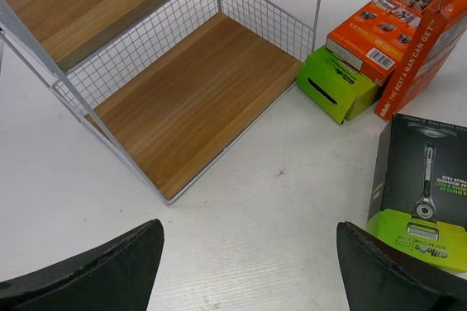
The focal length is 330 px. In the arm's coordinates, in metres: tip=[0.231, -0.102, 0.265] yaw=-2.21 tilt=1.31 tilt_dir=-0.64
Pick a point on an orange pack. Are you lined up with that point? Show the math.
Orange pack: at (442, 26)
Going straight down, the gripper lands at: (262, 292)
Gap right in the image ≈ 0.176 m
Gap up in the image ≈ 0.229 m
Image right, in the arm's axes = (cos(yaw), sin(yaw)) = (cos(-2.21), sin(-2.21)) = (-0.597, -0.803)
Image up, in the arm's axes = (-sin(yaw), cos(yaw)) = (0.803, -0.597)
Move = gap right × image right + gap up × image up = 0.176 × (-0.597, -0.803) + 0.229 × (0.803, -0.597) = (0.079, -0.278) m
New position = tip + move = (0.231, -0.102) + (0.079, -0.278) = (0.310, -0.380) m
Distance to move = √(0.079² + (-0.278)²) = 0.289 m
Lined up (within 0.02 m)? 0.289 ≥ 0.02, so no
